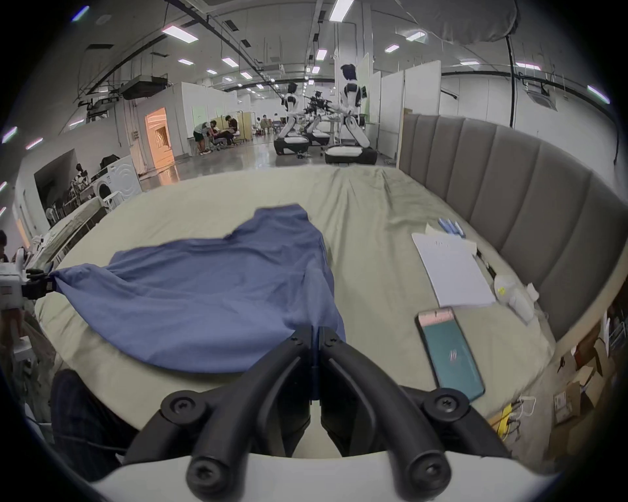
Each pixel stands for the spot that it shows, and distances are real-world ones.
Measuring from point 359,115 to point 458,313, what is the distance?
2.65 m

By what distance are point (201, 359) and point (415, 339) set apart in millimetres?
285

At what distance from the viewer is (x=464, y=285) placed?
0.964 feet

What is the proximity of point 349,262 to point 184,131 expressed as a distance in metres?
8.07

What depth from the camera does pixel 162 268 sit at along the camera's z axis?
12.69 inches

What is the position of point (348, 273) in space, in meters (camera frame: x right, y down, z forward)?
(0.064, 0.041, 0.336)

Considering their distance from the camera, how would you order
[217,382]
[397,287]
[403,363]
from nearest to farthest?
[217,382], [403,363], [397,287]

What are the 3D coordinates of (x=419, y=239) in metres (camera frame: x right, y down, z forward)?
(0.259, -0.028, 0.409)

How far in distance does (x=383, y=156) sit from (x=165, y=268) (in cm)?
403.2

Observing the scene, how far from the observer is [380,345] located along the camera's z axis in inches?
8.97

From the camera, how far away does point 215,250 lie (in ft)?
1.22

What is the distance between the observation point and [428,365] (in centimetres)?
19.5

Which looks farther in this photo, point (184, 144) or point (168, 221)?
point (184, 144)

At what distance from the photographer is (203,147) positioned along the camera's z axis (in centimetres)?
526.7

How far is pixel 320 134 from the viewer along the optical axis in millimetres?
4319

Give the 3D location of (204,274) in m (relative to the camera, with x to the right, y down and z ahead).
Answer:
(-0.212, 0.045, 0.320)

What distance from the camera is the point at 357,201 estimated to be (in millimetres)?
577

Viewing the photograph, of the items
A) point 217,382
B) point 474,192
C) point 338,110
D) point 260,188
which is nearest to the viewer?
point 217,382

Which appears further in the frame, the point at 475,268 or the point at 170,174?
the point at 170,174

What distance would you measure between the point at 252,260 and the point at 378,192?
20.31 inches

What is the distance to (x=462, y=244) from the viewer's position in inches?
15.31

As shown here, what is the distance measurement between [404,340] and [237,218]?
1.636 ft

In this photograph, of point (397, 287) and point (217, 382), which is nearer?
point (217, 382)
